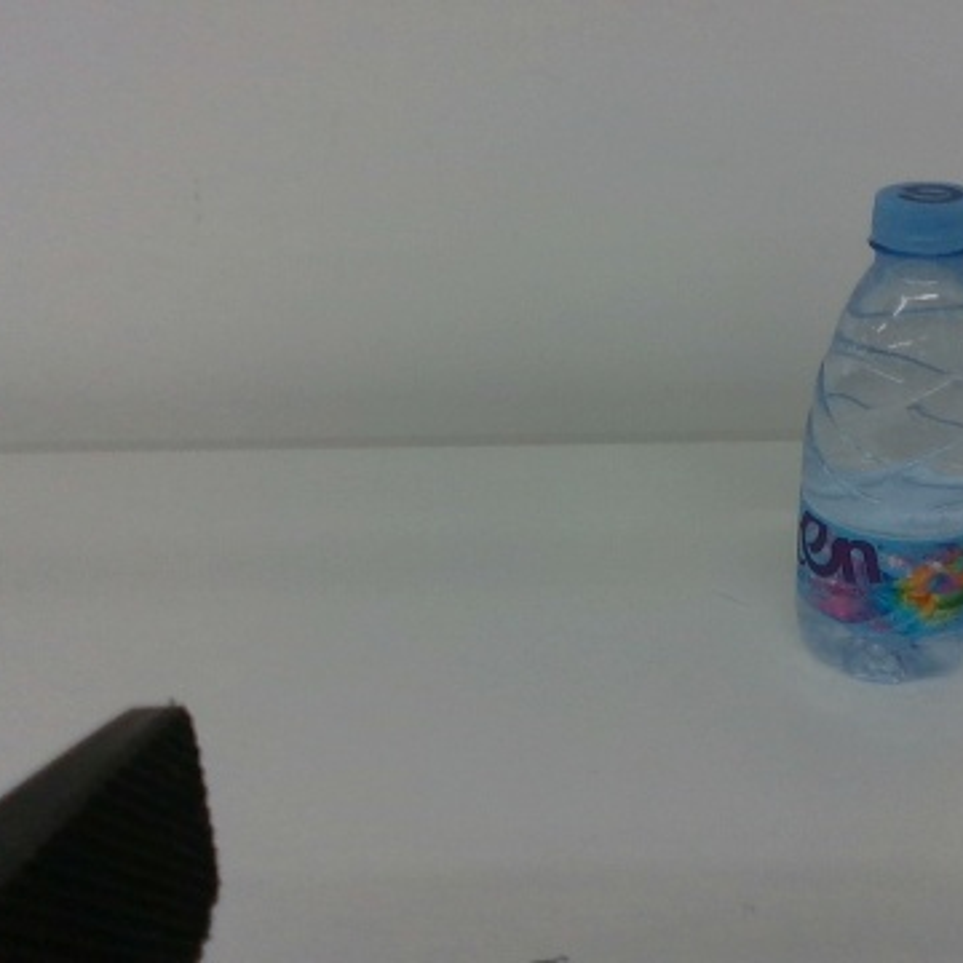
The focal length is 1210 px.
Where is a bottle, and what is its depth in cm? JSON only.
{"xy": [905, 442], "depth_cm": 37.4}
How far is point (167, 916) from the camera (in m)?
0.115
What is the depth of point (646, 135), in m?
0.595
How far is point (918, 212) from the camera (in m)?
0.358
